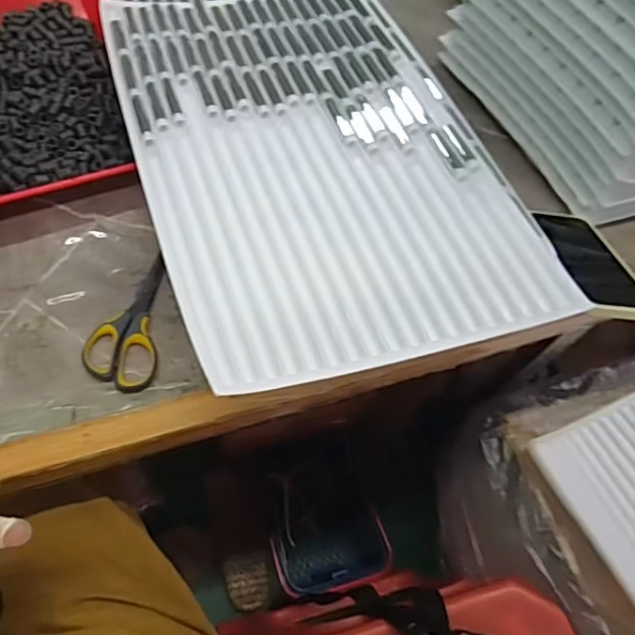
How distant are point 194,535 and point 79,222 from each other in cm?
73.5

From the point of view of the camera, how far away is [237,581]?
1023 mm

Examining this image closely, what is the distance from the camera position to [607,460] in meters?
0.761

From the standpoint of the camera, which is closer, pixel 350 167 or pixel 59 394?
pixel 59 394

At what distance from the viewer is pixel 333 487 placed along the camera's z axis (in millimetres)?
1081

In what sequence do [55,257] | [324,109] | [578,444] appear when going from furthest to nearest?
[578,444] > [324,109] > [55,257]

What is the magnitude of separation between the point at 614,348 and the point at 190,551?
1025 mm

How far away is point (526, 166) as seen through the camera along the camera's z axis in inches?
28.46

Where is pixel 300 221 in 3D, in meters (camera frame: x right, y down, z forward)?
(-0.018, -0.086, 0.513)

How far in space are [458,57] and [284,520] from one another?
82.1 centimetres

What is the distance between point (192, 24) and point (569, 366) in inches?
45.51

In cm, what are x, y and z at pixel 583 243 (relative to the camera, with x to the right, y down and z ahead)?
(29.8, -8.7, 71.5)

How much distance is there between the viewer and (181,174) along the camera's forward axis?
51.1cm

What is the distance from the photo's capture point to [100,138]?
0.584m

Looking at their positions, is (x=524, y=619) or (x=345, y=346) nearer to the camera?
(x=345, y=346)

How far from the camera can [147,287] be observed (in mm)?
532

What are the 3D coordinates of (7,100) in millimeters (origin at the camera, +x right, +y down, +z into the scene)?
(-332, -233, 568)

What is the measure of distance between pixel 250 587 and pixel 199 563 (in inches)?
4.68

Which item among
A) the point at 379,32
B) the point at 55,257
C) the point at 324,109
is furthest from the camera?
the point at 379,32

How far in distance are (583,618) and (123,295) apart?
1.944 ft

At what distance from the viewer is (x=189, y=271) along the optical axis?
1.485 feet

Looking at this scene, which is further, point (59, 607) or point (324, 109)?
point (324, 109)

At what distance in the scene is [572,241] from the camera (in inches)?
28.61
